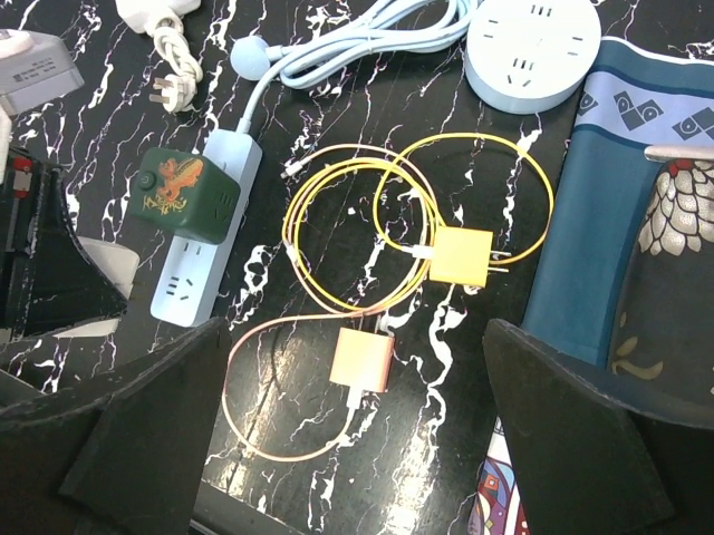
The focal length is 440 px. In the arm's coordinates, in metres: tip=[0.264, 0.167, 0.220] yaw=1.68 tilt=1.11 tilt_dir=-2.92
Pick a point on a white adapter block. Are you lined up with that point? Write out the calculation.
White adapter block: at (531, 49)
Spot straight below the gripper: (413, 353)
Error right in the picture ~ 0.104 m
Error up in the picture ~ 0.230 m
Picture right, in the arm's axes = (cos(yaw), sin(yaw)) = (cos(1.68), sin(1.68)) = (-0.109, 0.994)
Picture up, in the arm's axes = (-sin(yaw), cos(yaw)) = (-0.994, -0.109)
Move = error right * picture right + error up * picture up = 0.104 * (-0.109, 0.994) + 0.230 * (-0.994, -0.109) = (-0.240, 0.078) m
Goal = tip + move = (0.264, 0.167) + (-0.240, 0.078) = (0.024, 0.245) m
Distance to move = sqrt((-0.240)**2 + 0.078**2) = 0.252 m
Lined up (within 0.02 m)? 0.252 >= 0.02, so no
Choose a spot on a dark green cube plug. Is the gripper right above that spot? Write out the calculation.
Dark green cube plug: at (184, 195)
Spot straight below the gripper: (413, 353)
Error right in the picture ~ -0.151 m
Error up in the picture ~ 0.109 m
Picture right, in the arm's axes = (cos(yaw), sin(yaw)) = (cos(1.68), sin(1.68)) = (-0.109, 0.994)
Picture up, in the arm's axes = (-sin(yaw), cos(yaw)) = (-0.994, -0.109)
Move = error right * picture right + error up * picture up = -0.151 * (-0.109, 0.994) + 0.109 * (-0.994, -0.109) = (-0.092, -0.162) m
Goal = tip + move = (0.264, 0.167) + (-0.092, -0.162) = (0.172, 0.005) m
Distance to move = sqrt((-0.092)**2 + (-0.162)**2) = 0.186 m
Lined up (within 0.02 m)? 0.186 >= 0.02, so no
